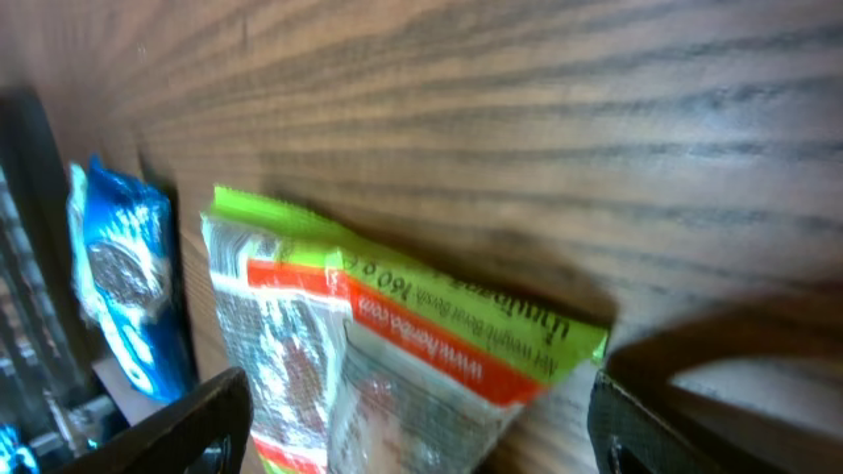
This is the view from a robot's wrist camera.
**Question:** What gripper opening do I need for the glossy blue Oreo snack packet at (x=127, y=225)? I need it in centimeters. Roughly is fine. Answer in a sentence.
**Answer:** The physical width of the glossy blue Oreo snack packet at (x=127, y=225) comes out to 5 centimeters.

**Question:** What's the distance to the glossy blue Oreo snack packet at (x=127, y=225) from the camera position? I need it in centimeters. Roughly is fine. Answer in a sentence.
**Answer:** The camera sees the glossy blue Oreo snack packet at (x=127, y=225) at a depth of 24 centimeters.

